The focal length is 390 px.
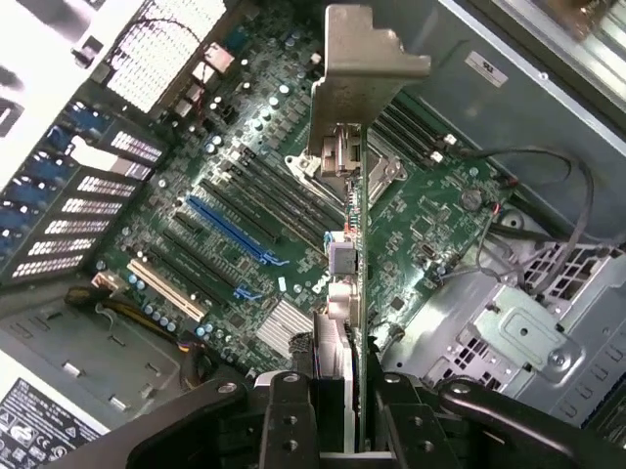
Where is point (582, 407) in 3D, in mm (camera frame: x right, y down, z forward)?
(218, 136, 306)

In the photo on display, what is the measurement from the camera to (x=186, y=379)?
30.7 centimetres

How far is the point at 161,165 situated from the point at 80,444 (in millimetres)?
240

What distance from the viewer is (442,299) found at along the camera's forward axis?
391 mm

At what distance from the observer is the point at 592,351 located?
0.997ft

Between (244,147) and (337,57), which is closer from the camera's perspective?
(337,57)

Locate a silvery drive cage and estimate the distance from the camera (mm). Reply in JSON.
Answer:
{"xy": [509, 333], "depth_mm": 299}

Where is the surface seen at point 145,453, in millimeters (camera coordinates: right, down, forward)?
(-33, 43, 76)

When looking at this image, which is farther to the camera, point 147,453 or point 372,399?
point 372,399

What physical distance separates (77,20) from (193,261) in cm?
26.5

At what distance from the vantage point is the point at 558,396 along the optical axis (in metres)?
0.305

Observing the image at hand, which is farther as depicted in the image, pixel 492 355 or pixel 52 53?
pixel 52 53

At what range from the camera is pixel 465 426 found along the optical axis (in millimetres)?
96

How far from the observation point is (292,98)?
36.7cm

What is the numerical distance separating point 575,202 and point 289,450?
0.353 metres

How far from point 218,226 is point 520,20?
0.278 metres

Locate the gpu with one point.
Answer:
[345,284]

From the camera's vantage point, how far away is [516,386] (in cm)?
30.4

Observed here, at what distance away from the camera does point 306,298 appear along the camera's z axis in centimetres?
37.5
